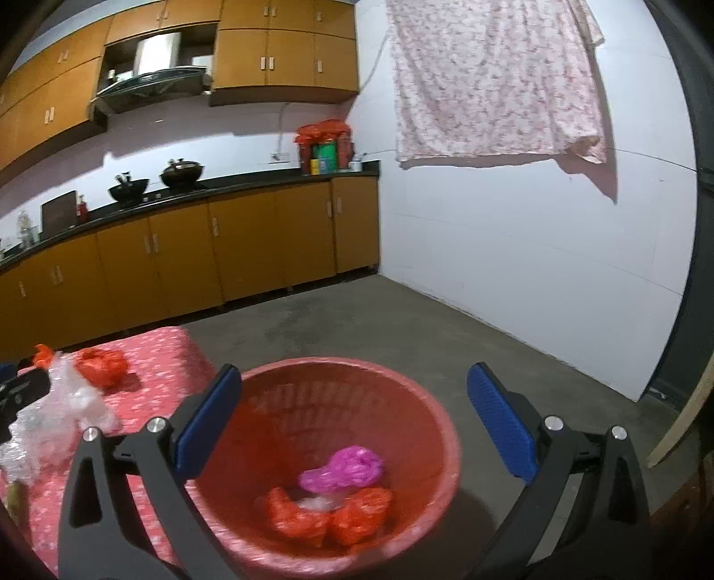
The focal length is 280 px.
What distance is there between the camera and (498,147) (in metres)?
0.979

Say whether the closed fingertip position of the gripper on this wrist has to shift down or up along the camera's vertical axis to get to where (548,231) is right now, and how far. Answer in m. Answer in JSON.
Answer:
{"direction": "up", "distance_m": 0.282}

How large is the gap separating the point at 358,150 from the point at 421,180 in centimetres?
75.1

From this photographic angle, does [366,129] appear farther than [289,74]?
Yes

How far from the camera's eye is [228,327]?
1.446 m

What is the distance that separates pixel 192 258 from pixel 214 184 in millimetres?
721

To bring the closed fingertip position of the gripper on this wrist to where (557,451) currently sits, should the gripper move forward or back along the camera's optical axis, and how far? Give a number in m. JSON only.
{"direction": "back", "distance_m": 0.079}

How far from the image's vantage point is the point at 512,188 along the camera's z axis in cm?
100.4

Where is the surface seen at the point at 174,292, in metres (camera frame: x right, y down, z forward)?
(-1.090, 0.011, 1.393)

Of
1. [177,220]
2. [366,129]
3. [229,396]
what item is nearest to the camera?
[229,396]

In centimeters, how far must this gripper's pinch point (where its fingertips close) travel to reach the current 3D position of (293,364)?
24.2

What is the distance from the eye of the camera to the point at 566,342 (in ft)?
3.014

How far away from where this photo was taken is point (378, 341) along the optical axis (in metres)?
1.275

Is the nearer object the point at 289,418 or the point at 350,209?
the point at 289,418

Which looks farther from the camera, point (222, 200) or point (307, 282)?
point (307, 282)

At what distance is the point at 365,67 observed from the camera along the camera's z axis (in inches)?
62.28

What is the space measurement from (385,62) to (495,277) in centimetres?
158.2

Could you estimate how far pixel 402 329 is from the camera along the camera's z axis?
136.7 centimetres

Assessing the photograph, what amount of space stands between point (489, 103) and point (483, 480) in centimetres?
143.9

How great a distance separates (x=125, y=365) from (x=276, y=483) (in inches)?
10.81

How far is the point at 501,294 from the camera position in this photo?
119.9cm

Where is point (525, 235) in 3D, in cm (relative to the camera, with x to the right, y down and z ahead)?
(73.8, -24.2, 102.0)

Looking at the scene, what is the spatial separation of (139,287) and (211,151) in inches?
44.77

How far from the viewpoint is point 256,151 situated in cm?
185.3

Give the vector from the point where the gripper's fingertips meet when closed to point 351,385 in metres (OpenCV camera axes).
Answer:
(-0.007, 0.090, 0.225)

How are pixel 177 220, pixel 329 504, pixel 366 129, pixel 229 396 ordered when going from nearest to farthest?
pixel 229 396 → pixel 329 504 → pixel 177 220 → pixel 366 129

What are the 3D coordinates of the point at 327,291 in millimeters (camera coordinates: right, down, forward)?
(-194, 3, 1851)
